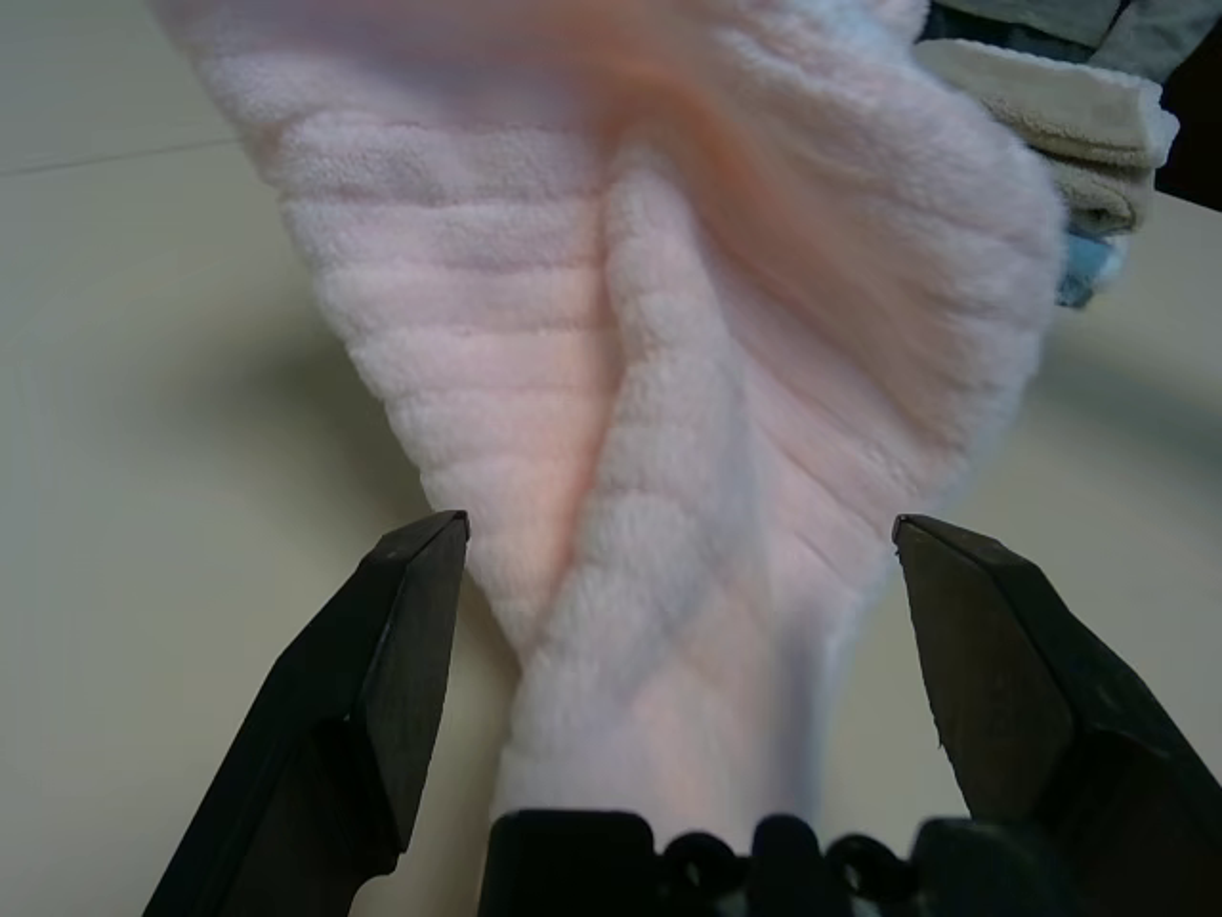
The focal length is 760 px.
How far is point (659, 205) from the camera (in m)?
0.178
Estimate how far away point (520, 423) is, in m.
0.176
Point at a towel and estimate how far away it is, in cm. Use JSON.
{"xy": [684, 281], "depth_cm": 17.6}
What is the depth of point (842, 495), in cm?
18.0
